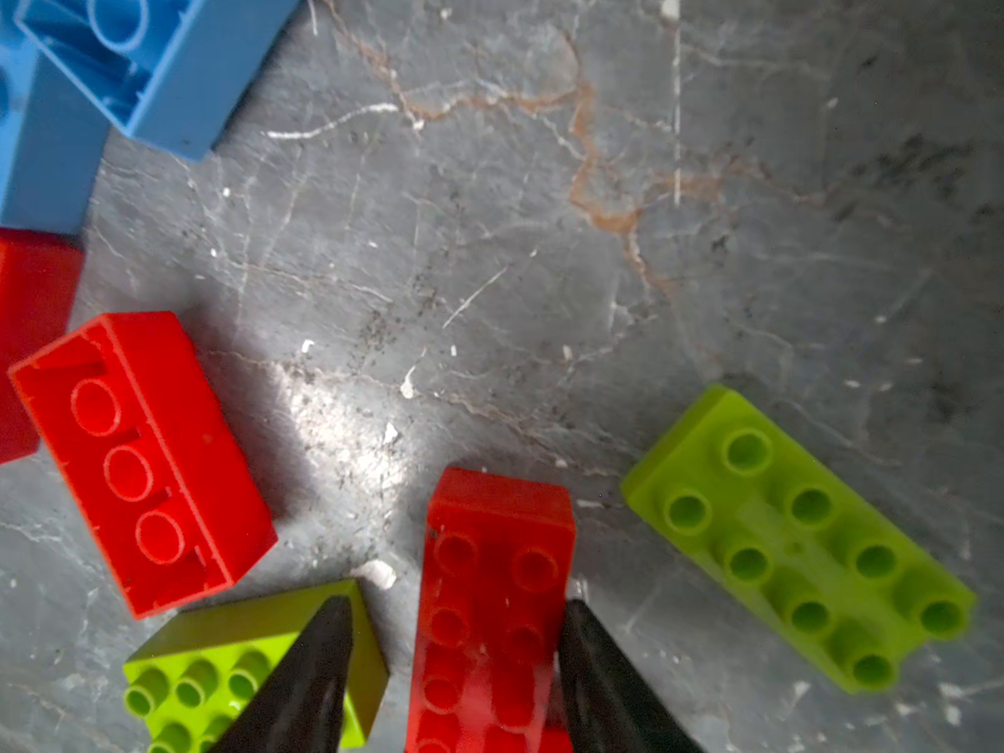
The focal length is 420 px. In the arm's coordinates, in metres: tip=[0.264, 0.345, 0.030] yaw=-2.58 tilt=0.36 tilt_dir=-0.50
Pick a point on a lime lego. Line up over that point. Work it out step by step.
Lime lego: at (244, 657)
Going straight down, the gripper lands at: (452, 617)
Offset right in the image ≈ -0.053 m
Offset up in the image ≈ -0.017 m
Image right, in the arm's axes = (cos(yaw), sin(yaw)) = (cos(-2.58), sin(-2.58)) = (-0.846, -0.533)
Image up, in the arm's axes = (-sin(yaw), cos(yaw)) = (0.533, -0.846)
Move = offset right × image right + offset up × image up = -0.053 × (-0.846, -0.533) + (-0.017) × (0.533, -0.846) = (0.036, 0.043) m
Goal = tip + move = (0.264, 0.345) + (0.036, 0.043) = (0.300, 0.388) m
Length of the move = √(0.036² + 0.043²) = 0.056 m
Lined up to begin with (within 0.02 m)? 0.056 ≥ 0.02, so no
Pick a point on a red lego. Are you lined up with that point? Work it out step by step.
Red lego: at (499, 587)
Going straight down, the gripper lands at: (452, 617)
Offset right in the image ≈ 0.011 m
Offset up in the image ≈ 0.010 m
Image right, in the arm's axes = (cos(yaw), sin(yaw)) = (cos(-2.58), sin(-2.58)) = (-0.846, -0.533)
Image up, in the arm's axes = (-sin(yaw), cos(yaw)) = (0.533, -0.846)
Move = offset right × image right + offset up × image up = 0.011 × (-0.846, -0.533) + 0.010 × (0.533, -0.846) = (-0.004, -0.014) m
Goal = tip + move = (0.264, 0.345) + (-0.004, -0.014) = (0.260, 0.331) m
Length of the move = √((-0.004)² + (-0.014)²) = 0.015 m
Lined up (within 0.02 m)? 0.015 < 0.02, so yes
